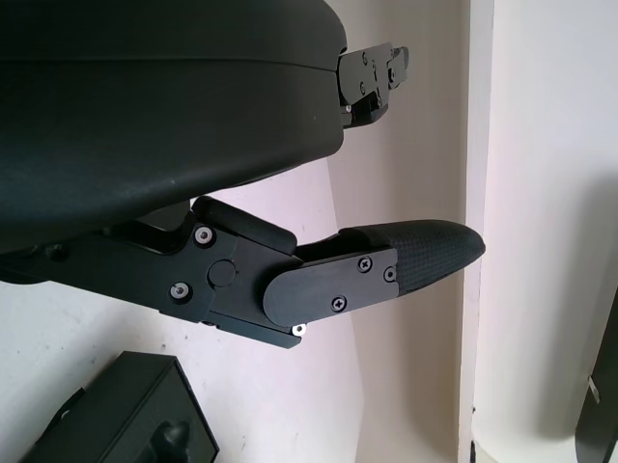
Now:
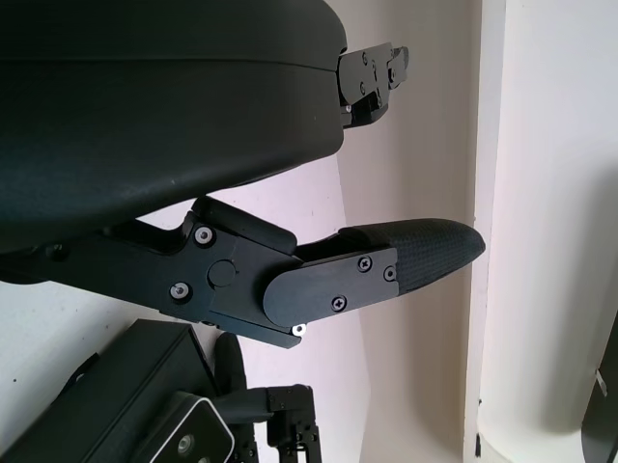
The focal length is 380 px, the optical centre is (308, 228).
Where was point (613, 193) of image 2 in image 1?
[602, 204]
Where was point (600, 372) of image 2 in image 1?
[592, 379]
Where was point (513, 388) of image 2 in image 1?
[507, 395]
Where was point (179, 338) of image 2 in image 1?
[164, 370]
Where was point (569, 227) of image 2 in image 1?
[559, 237]
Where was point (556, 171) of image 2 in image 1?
[546, 182]
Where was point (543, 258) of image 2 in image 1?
[534, 267]
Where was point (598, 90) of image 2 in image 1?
[586, 103]
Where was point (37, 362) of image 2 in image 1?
[20, 403]
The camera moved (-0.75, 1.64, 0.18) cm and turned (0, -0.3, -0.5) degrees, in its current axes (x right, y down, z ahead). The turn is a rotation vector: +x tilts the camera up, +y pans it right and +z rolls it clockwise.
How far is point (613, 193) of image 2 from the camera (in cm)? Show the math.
In image 1: (602, 204)
Lens distortion: small
Corrected for the turn = (602, 204) rotated by (0, 0.3, 0.5) degrees = (605, 206)
Parallax in y = 206 - 193 = 13 px
Pixels from centre = 206 - 228 = -22 px
Depth = (focal length * move down - pixels from centre * move ahead) / parallax = (380 * 1.64 - (-22) * 0.18) / 13 = (623.2 - (-3.96)) / 13 = 627.16 / 13 = 48.2 cm
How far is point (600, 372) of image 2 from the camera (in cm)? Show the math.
In image 1: (592, 379)
Lens distortion: small
Corrected for the turn = (592, 379) rotated by (0, 0.3, 0.5) degrees = (594, 382)
Parallax in y = 382 - 372 = 10 px
Pixels from centre = 382 - 228 = 154 px
Depth = (focal length * move down - pixels from centre * move ahead) / parallax = (380 * 1.64 - 154 * 0.18) / 10 = (623.2 - 27.72) / 10 = 595.48 / 10 = 59.5 cm
